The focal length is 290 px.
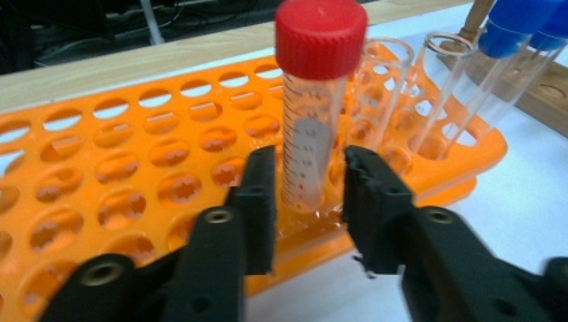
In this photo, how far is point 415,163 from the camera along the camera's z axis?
131 mm

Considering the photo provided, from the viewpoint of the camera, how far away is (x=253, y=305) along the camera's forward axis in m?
0.135

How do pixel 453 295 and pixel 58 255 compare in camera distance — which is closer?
pixel 453 295

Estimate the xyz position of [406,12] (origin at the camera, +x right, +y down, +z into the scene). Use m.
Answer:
(0.172, -0.209, 0.405)

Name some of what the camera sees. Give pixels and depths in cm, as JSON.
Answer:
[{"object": "orange rack", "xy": [134, 154], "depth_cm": 13.2}, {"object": "red-capped tube", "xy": [312, 101], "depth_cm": 6.3}]

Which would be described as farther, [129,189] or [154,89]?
[154,89]

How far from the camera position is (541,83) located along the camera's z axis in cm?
23.5

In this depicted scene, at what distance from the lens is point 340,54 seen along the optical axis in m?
0.054

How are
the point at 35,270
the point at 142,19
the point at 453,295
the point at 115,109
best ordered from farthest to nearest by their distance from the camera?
the point at 142,19
the point at 115,109
the point at 35,270
the point at 453,295

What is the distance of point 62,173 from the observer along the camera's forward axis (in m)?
0.125

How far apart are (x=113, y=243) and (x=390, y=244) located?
0.093 metres

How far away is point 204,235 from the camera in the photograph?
2.50 inches

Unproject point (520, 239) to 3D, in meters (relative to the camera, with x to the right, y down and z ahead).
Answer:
(0.131, 0.043, 0.160)

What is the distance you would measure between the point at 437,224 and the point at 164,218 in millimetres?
92

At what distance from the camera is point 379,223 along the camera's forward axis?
0.072 meters

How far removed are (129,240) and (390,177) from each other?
9.2cm

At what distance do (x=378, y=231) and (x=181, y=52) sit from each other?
0.315m

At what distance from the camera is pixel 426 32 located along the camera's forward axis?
326 millimetres
